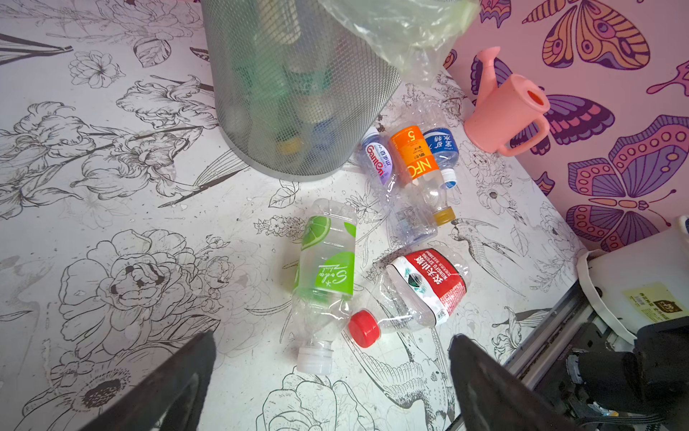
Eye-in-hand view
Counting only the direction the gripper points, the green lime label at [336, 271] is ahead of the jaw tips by 12.7cm.
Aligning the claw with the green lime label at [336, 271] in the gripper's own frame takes 0.3cm right and 7.1cm down.
